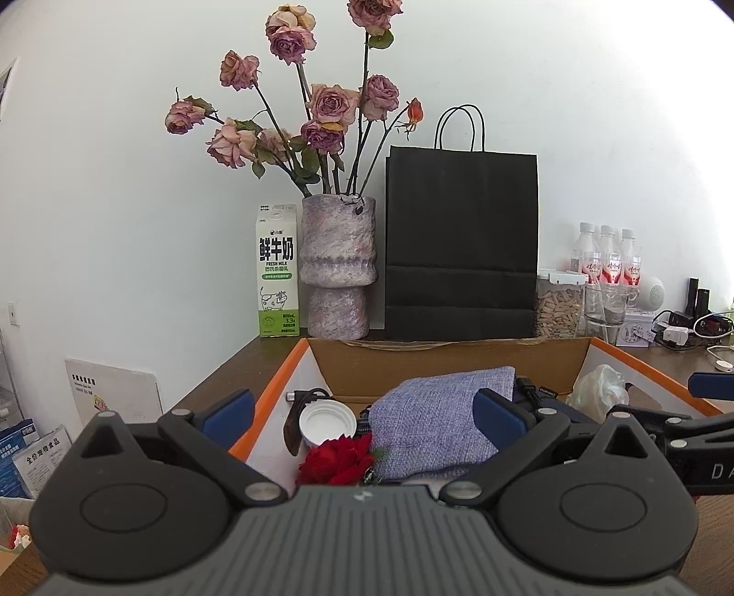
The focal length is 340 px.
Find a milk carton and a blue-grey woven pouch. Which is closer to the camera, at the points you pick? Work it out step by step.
Milk carton: at (277, 274), depth: about 57.2 cm
Blue-grey woven pouch: at (436, 426), depth: about 19.5 cm
Depths: 19.5 < 57.2
Answer: blue-grey woven pouch
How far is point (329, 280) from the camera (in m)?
0.538
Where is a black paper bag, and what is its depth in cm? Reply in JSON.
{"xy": [461, 247], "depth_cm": 52.7}
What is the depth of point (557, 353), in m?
0.338
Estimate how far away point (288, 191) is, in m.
0.636
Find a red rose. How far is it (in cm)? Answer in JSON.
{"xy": [337, 461], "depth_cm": 18.6}
